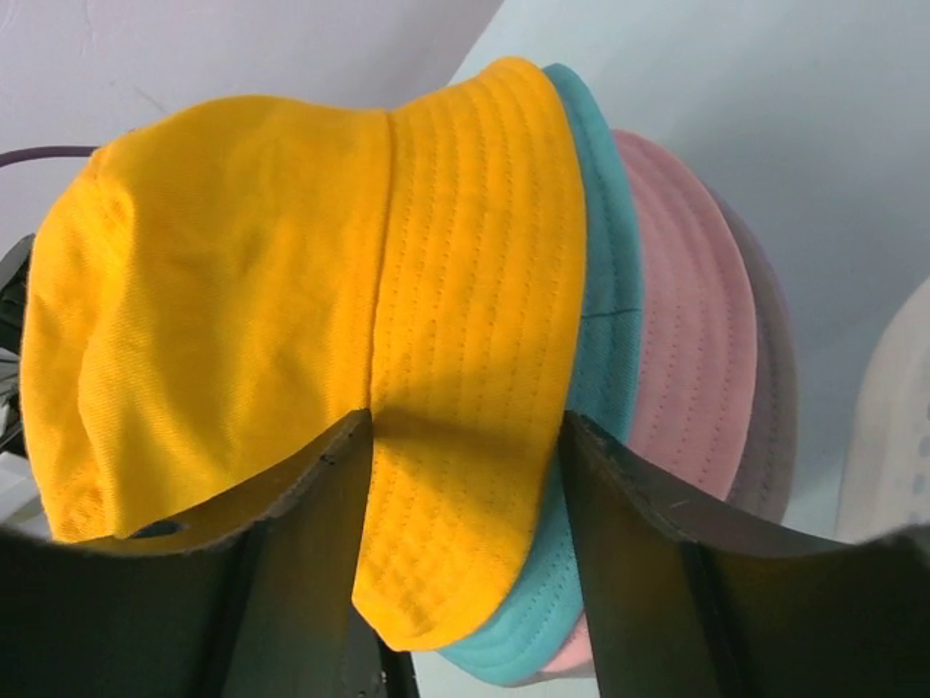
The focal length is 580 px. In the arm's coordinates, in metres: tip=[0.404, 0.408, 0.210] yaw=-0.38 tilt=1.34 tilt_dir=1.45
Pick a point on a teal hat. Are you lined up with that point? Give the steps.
Teal hat: pixel (538, 617)
Where the gripper would land if lowered straight down: (460, 412)
Gap right in the image: about -0.010 m, ignoring height (the point only appears right of the landing spot because of the viewpoint)
Gap up in the image: about -0.053 m
Image right, in the arm's axes = (cos(yaw), sin(yaw)) = (cos(-0.38), sin(-0.38)) = (0.929, -0.371)
Image up, in the arm's axes = (-sin(yaw), cos(yaw)) = (0.371, 0.929)
Move = gap right * image right + gap up * image up = -0.010 * (0.929, -0.371) + (-0.053) * (0.371, 0.929) = (-0.029, -0.046) m
Target = tip + move = (0.404, 0.408) + (-0.029, -0.046) = (0.375, 0.362) m
Length of the move = sqrt((-0.029)^2 + (-0.046)^2) = 0.054 m
Lined up (within 0.02 m)? 0.054 >= 0.02, so no
